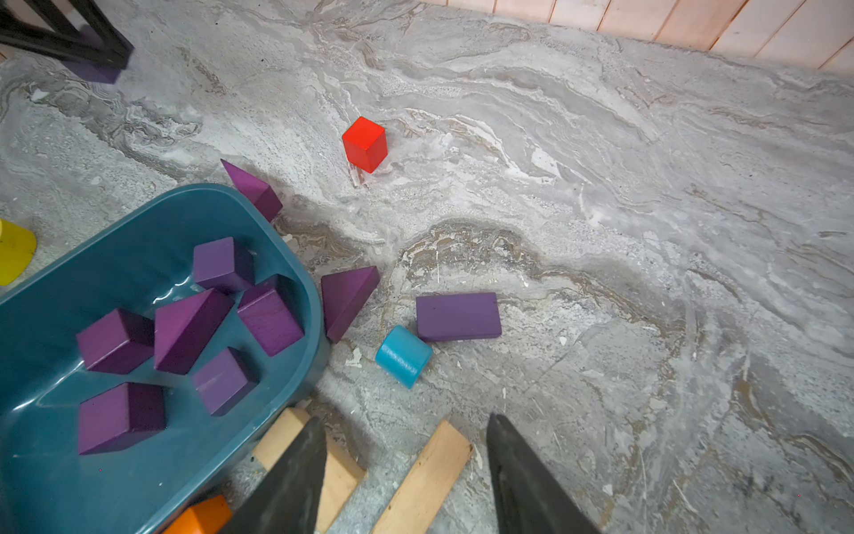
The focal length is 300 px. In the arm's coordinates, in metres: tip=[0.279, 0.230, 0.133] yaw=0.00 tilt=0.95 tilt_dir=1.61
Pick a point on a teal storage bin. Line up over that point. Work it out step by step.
Teal storage bin: at (120, 492)
Where the gripper would land: (420, 432)
Gap right in the image ≈ -0.196 m
Gap up in the image ≈ -0.035 m
Image right, in the arm's axes = (cos(yaw), sin(yaw)) = (cos(0.00), sin(0.00)) = (1.000, 0.000)
Image up, in the arm's axes = (-sin(yaw), cos(yaw)) = (0.000, 1.000)
Move = gap right × image right + gap up × image up = -0.196 × (1.000, 0.000) + (-0.035) × (0.000, 1.000) = (-0.196, -0.035) m
New position = tip + move = (0.279, 0.230) + (-0.196, -0.035) = (0.083, 0.195) m
Length of the move = √((-0.196)² + (-0.035)²) = 0.199 m
Already lined up (within 0.02 m)? 0.199 ≥ 0.02, so no
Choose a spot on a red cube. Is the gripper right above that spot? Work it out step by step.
Red cube: at (366, 147)
Where the gripper would land: (420, 432)
Gap right in the image ≈ -0.046 m
Gap up in the image ≈ 0.212 m
Image right, in the arm's axes = (cos(yaw), sin(yaw)) = (cos(0.00), sin(0.00)) = (1.000, 0.000)
Image up, in the arm's axes = (-sin(yaw), cos(yaw)) = (0.000, 1.000)
Move = gap right × image right + gap up × image up = -0.046 × (1.000, 0.000) + 0.212 × (0.000, 1.000) = (-0.046, 0.212) m
New position = tip + move = (0.279, 0.230) + (-0.046, 0.212) = (0.233, 0.442) m
Length of the move = √((-0.046)² + 0.212²) = 0.217 m
Lined up (within 0.02 m)? 0.217 ≥ 0.02, so no
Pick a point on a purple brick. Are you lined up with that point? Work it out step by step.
Purple brick: at (117, 341)
Where the gripper would land: (420, 432)
Gap right in the image ≈ -0.208 m
Gap up in the image ≈ 0.049 m
Image right, in the arm's axes = (cos(yaw), sin(yaw)) = (cos(0.00), sin(0.00)) = (1.000, 0.000)
Image up, in the arm's axes = (-sin(yaw), cos(yaw)) = (0.000, 1.000)
Move = gap right × image right + gap up × image up = -0.208 × (1.000, 0.000) + 0.049 × (0.000, 1.000) = (-0.208, 0.049) m
New position = tip + move = (0.279, 0.230) + (-0.208, 0.049) = (0.071, 0.279) m
Length of the move = √((-0.208)² + 0.049²) = 0.214 m
Lined up (within 0.02 m)? 0.214 ≥ 0.02, so no
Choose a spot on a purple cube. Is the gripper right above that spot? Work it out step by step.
Purple cube: at (223, 381)
Where the gripper would land: (420, 432)
Gap right in the image ≈ -0.135 m
Gap up in the image ≈ 0.028 m
Image right, in the arm's axes = (cos(yaw), sin(yaw)) = (cos(0.00), sin(0.00)) = (1.000, 0.000)
Image up, in the arm's axes = (-sin(yaw), cos(yaw)) = (0.000, 1.000)
Move = gap right × image right + gap up × image up = -0.135 × (1.000, 0.000) + 0.028 × (0.000, 1.000) = (-0.135, 0.028) m
New position = tip + move = (0.279, 0.230) + (-0.135, 0.028) = (0.144, 0.258) m
Length of the move = √((-0.135)² + 0.028²) = 0.138 m
Lined up (within 0.02 m)? 0.138 ≥ 0.02, so no
